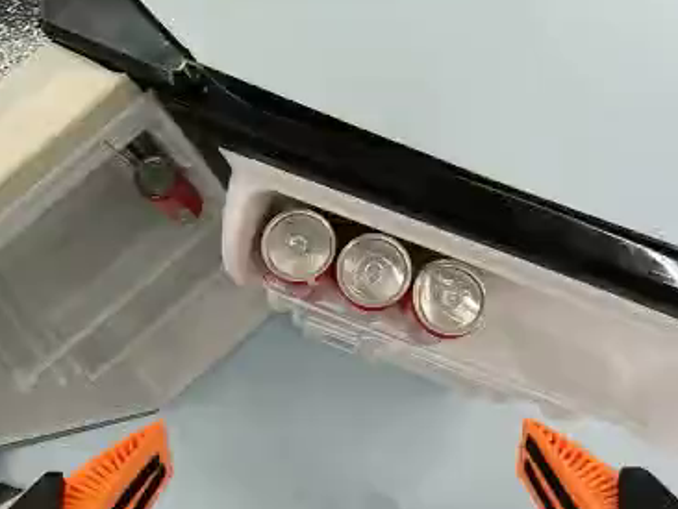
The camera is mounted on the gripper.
<question>How much distance separates the camera from the spot at pixel <143, 458>?
(a) 32.8 cm
(b) 15.0 cm
(c) 6.9 cm</question>
<answer>(b) 15.0 cm</answer>
<question>How far into the scene is the spot at pixel <343, 62>, counting from the camera?
(a) 27.6 cm
(b) 57.3 cm
(c) 119.3 cm</question>
<answer>(c) 119.3 cm</answer>
<question>I want to know how far the spot at pixel <301, 408> is from the camera.
(a) 97.3 cm
(b) 186.9 cm</question>
<answer>(a) 97.3 cm</answer>
<question>Is the distance from the camera to the spot at pixel <117, 6> smaller than the distance from the camera to the spot at pixel <189, 334>?
(a) No
(b) Yes</question>
<answer>(b) Yes</answer>
<question>The spot at pixel <375, 73> — depth?
(a) 319.2 cm
(b) 118.0 cm
(c) 525.2 cm
(d) 194.1 cm</question>
<answer>(b) 118.0 cm</answer>
<question>Q: distance between the spot at pixel <117, 6> and the spot at pixel <301, 408>?
(a) 85.4 cm
(b) 46.3 cm</question>
<answer>(a) 85.4 cm</answer>
<question>Find the depth of the spot at pixel <323, 241>.
(a) 52.1 cm
(b) 83.2 cm
(c) 133.0 cm
(d) 32.6 cm</question>
<answer>(d) 32.6 cm</answer>
